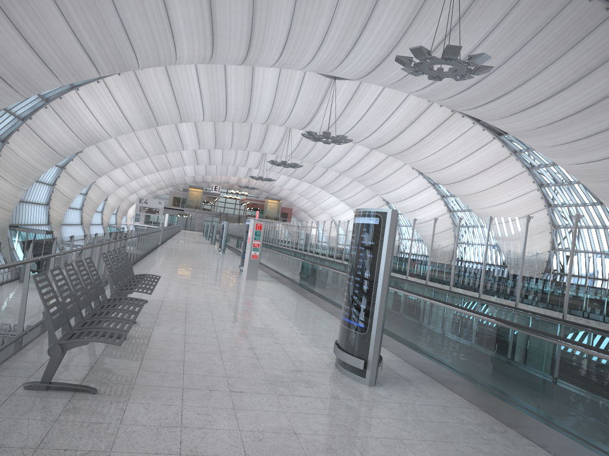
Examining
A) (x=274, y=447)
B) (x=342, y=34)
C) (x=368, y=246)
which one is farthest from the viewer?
(x=342, y=34)

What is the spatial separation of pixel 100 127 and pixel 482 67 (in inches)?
1269

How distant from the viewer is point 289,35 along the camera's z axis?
2739cm

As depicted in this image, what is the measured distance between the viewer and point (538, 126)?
109 feet

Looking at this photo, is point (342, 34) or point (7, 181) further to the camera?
point (7, 181)

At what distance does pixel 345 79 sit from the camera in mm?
41126

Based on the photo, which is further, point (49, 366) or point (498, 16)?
point (498, 16)

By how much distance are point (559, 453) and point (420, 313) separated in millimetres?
3041

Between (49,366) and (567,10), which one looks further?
(567,10)

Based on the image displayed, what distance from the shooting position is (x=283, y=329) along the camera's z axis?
827cm

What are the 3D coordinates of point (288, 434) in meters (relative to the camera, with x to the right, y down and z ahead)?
(-0.12, 1.52, 3.88)

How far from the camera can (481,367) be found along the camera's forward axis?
5514 millimetres

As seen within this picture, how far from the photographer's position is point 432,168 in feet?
167

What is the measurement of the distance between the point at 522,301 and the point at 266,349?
144 inches

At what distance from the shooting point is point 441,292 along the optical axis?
917cm

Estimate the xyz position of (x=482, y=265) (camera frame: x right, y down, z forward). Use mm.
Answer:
(2878, 610, 8522)

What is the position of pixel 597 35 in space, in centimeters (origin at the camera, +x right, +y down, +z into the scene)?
(1436, -941, 2581)

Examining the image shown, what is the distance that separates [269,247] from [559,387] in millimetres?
24972

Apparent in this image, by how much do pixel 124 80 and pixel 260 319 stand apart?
35.2m

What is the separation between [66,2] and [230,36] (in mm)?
7841

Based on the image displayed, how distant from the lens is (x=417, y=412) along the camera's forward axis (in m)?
4.83

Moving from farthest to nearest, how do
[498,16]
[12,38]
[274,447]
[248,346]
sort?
[498,16] → [12,38] → [248,346] → [274,447]

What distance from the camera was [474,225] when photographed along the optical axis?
892cm
